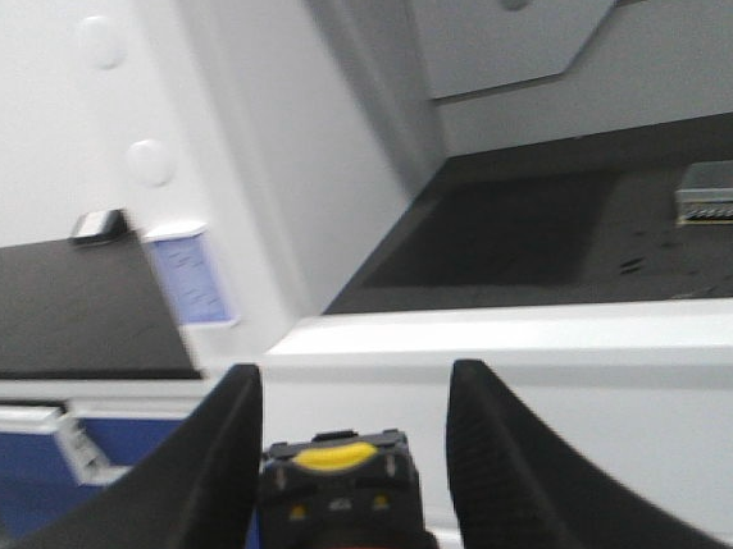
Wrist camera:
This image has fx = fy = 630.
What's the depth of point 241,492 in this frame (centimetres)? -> Point 241,492 sits about 9.9 cm away.
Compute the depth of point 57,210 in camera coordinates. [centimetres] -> Close to 168.4 cm.
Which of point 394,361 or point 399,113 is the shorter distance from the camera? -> Should be point 394,361.
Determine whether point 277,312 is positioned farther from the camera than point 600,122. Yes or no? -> no
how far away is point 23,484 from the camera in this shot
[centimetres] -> The depth is 113.5 cm.
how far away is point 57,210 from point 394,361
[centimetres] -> Roughly 137.5 cm.
